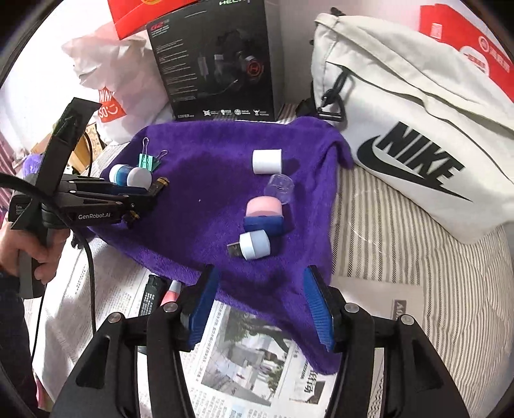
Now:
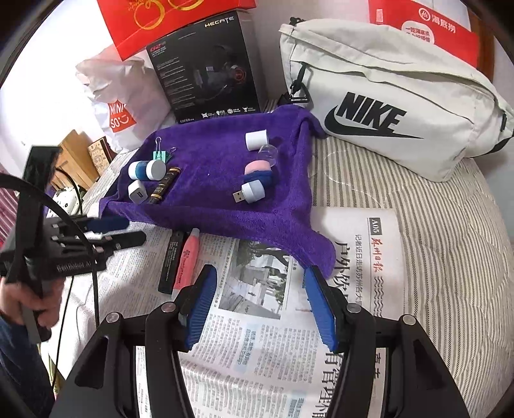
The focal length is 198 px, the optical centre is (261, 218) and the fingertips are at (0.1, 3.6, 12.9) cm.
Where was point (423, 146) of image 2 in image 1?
[469, 209]
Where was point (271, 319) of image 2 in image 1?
[261, 405]
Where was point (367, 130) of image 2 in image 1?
[410, 174]
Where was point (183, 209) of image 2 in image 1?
[163, 252]
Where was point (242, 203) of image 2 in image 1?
[238, 259]
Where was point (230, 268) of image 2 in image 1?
[216, 342]
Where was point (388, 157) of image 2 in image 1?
[424, 208]
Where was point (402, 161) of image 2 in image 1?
[437, 217]
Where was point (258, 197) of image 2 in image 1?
[260, 254]
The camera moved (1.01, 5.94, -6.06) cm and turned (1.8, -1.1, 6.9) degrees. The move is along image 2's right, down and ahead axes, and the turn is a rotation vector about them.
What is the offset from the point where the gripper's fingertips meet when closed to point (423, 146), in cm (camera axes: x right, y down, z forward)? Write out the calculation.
Match in image 1: (469, 209)
Lens distortion: too large to triangulate
Depth by eye ~ 17.5 cm
Right of the camera ~ 20.6 cm
Down from the camera ~ -9.2 cm
Offset = (right, down, depth) - fingertips = (20.6, -9.2, 17.5) - (0.1, 3.6, 12.9) = (20.5, -12.8, 4.6) cm
Between the fingers? no
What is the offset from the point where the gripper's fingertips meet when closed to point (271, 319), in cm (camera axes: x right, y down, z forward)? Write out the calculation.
Match in image 1: (261, 405)
Lens distortion: too large to triangulate
Depth by eye ~ 15.9 cm
Right of the camera ~ 1.0 cm
Down from the camera ~ 8.9 cm
Offset = (right, down, depth) - fingertips = (1.0, 8.9, 15.9) - (0.1, 3.6, 12.9) = (0.9, 5.3, 3.0) cm
Between the fingers? no
